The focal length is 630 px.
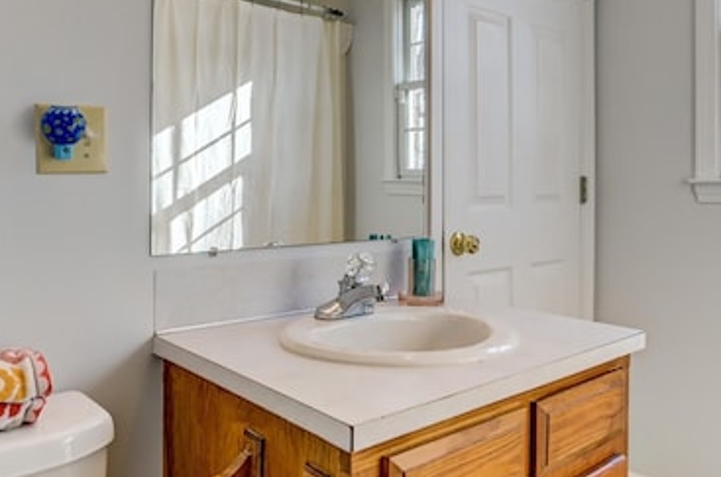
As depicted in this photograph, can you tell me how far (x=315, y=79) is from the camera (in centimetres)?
151

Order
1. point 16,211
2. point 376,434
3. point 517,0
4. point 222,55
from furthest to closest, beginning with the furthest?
point 517,0, point 222,55, point 16,211, point 376,434

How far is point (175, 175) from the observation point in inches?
48.9

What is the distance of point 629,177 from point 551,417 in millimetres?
1379

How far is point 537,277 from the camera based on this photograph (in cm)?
215

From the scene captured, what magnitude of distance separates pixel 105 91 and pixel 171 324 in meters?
0.48

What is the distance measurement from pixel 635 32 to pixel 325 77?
1.28m

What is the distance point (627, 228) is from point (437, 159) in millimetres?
924

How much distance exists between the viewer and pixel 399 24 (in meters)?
1.67

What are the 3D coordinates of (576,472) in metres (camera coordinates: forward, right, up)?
(1.27, 0.40, -0.43)

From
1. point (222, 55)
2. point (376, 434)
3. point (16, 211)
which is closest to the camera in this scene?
point (376, 434)

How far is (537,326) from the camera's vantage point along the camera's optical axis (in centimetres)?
139

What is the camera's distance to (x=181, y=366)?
3.83ft

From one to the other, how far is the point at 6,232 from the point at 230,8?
650mm

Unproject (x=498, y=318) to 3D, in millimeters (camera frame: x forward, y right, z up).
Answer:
(1415, 290, -169)

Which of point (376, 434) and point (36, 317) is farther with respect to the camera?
point (36, 317)

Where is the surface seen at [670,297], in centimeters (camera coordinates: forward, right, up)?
(225, 103, -19)

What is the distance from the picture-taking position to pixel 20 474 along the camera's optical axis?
86 centimetres

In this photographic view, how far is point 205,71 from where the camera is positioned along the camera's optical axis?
50.3 inches

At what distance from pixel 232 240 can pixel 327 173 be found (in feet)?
1.03

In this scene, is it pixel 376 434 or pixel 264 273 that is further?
pixel 264 273

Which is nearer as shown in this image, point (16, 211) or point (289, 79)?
point (16, 211)

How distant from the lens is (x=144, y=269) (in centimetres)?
121
